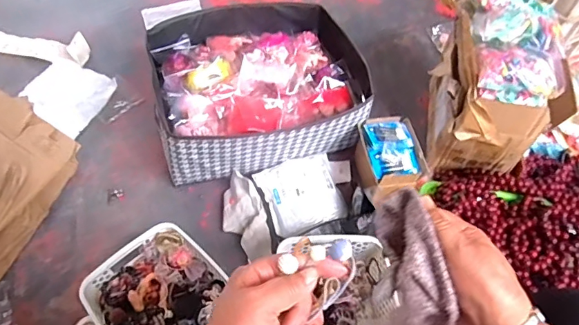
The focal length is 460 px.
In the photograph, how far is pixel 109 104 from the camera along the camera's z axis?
1.070 m

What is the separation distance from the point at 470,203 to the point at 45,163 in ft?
2.644

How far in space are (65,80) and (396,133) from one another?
0.791 m

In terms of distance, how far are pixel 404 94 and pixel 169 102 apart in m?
0.593

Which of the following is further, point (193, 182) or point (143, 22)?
point (143, 22)

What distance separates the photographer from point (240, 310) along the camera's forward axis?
31.0cm

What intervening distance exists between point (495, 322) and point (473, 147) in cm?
61.8

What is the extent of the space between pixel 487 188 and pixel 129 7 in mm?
1047

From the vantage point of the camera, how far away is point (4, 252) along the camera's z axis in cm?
84.3

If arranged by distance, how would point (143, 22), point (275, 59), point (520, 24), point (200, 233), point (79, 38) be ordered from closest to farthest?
point (520, 24)
point (200, 233)
point (275, 59)
point (79, 38)
point (143, 22)

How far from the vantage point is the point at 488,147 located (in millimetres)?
879

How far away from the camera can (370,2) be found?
1316mm

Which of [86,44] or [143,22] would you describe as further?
[143,22]

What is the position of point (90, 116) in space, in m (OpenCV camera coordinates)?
(-0.461, -0.106, 1.054)

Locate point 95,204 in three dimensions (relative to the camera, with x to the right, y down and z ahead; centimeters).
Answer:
(-39.5, 8.6, 92.6)

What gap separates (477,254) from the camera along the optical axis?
1.120ft

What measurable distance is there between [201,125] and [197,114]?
30mm

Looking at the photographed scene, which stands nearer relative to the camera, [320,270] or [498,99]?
[320,270]

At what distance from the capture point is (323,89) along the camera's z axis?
3.162 ft

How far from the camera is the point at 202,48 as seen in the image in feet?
3.291

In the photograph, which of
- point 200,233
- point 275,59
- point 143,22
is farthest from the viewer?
point 143,22

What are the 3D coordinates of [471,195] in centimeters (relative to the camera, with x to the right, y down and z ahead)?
(33.4, 6.1, 85.5)

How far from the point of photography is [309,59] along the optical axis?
1016 millimetres
